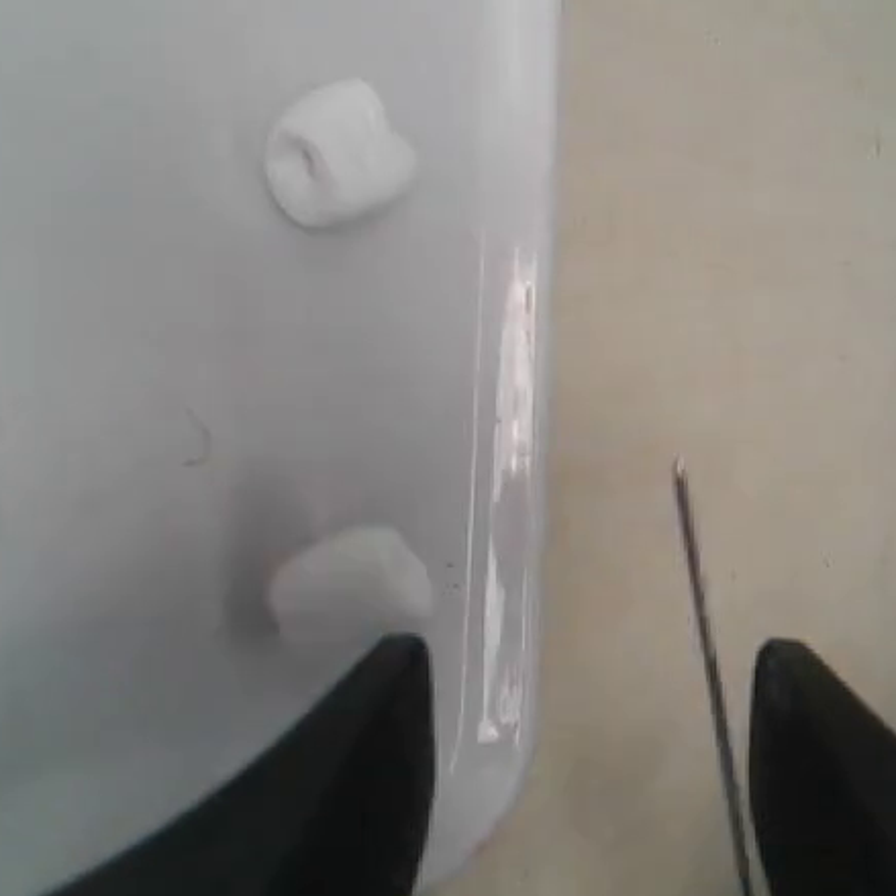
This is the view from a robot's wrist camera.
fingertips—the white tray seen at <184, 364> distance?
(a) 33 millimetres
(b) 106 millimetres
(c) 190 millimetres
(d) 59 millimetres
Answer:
b
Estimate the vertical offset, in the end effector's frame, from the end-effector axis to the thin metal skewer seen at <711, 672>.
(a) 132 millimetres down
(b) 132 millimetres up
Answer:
a
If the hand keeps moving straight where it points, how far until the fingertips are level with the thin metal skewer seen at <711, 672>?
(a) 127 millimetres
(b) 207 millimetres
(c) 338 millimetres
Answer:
b
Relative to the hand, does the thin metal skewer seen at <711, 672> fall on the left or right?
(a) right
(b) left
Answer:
a
